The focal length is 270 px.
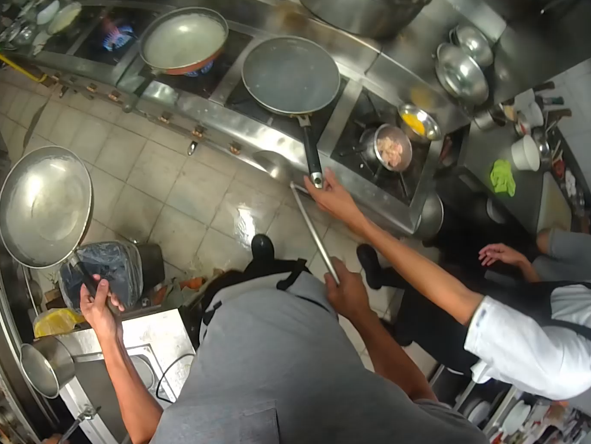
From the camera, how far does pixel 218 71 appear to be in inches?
28.43

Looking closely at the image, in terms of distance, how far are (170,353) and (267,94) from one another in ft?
2.519

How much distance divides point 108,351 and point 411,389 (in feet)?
1.804

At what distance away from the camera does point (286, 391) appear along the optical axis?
0.213 metres

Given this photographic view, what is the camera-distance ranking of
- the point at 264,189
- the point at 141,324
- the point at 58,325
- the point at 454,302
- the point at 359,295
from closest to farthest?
the point at 454,302 < the point at 359,295 < the point at 141,324 < the point at 58,325 < the point at 264,189

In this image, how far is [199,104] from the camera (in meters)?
0.717

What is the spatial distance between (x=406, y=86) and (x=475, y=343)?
0.850m

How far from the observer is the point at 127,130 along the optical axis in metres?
1.409

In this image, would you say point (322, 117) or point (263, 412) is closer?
point (263, 412)

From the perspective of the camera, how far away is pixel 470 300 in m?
0.402

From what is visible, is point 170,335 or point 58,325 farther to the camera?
point 58,325

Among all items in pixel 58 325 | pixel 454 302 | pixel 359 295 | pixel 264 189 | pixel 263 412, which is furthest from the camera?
pixel 264 189

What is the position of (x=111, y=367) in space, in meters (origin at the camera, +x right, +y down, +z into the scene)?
(-0.329, 0.268, 0.344)

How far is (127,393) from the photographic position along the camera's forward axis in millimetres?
328

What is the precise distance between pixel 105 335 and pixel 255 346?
29.7cm

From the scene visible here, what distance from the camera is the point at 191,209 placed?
1.411 m

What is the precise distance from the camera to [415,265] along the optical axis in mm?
468

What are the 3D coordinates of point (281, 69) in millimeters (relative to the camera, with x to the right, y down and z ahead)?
(-29, -456, 698)

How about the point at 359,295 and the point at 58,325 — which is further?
the point at 58,325

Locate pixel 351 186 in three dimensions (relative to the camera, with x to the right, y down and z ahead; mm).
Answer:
(168, -105, 782)

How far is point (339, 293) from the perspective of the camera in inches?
20.65

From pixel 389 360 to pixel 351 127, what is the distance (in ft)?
2.138

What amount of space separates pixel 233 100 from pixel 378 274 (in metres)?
1.200
